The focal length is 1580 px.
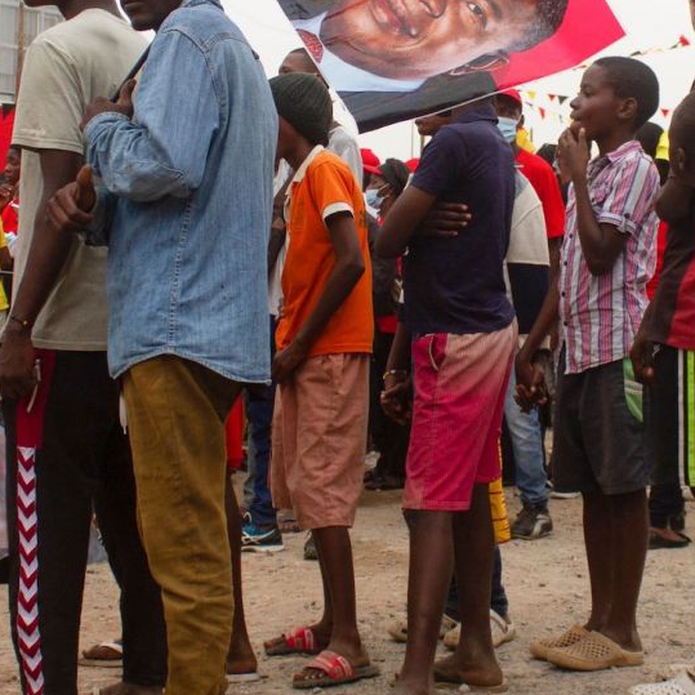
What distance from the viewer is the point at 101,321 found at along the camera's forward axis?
4.16 m

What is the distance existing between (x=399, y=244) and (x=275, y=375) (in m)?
0.76

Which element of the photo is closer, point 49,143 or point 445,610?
point 49,143

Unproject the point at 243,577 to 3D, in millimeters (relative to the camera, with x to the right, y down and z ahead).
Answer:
(-444, 970, 6744)

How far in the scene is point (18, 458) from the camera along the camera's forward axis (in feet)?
13.7

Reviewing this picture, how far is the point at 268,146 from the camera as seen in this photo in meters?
3.90

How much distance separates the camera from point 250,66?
3.84 metres

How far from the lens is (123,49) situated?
14.0 feet

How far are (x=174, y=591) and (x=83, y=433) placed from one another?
25.1 inches

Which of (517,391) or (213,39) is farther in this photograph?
(517,391)

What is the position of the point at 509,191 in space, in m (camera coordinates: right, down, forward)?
(0.51, -0.49, 4.97)

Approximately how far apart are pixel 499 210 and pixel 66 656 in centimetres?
188

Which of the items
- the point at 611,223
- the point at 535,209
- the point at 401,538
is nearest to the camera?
the point at 611,223

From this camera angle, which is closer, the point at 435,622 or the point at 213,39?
the point at 213,39

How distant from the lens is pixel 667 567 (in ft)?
23.5

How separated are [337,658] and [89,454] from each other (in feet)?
4.10

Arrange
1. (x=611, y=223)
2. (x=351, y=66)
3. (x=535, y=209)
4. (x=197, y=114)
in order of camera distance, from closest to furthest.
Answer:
(x=197, y=114) < (x=351, y=66) < (x=611, y=223) < (x=535, y=209)

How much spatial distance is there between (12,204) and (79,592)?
25.4 ft

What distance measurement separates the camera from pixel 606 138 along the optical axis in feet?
17.3

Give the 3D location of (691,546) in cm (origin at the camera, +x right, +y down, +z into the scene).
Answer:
(168, 96, 785)

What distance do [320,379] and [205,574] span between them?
153 centimetres

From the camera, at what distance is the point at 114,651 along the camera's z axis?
519 cm

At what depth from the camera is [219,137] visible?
3.78 meters
